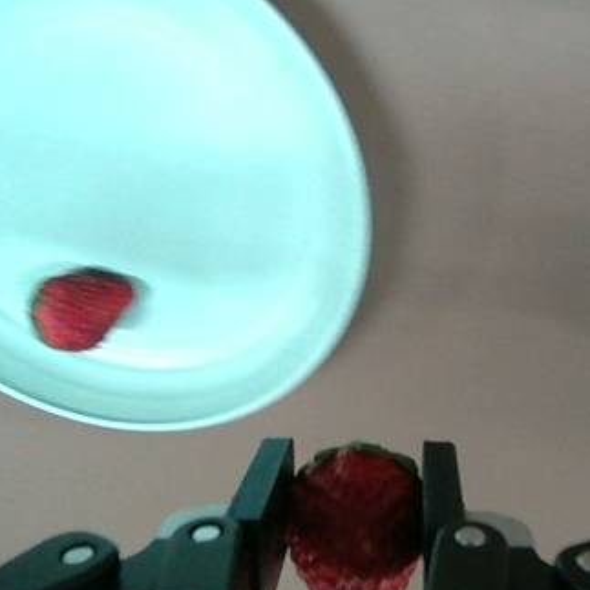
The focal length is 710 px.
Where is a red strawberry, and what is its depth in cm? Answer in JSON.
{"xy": [75, 305], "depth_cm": 26.7}
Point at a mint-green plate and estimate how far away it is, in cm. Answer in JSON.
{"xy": [52, 90], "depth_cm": 25.1}
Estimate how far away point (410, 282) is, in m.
0.273
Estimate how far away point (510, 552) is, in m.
0.120
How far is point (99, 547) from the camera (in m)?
0.112
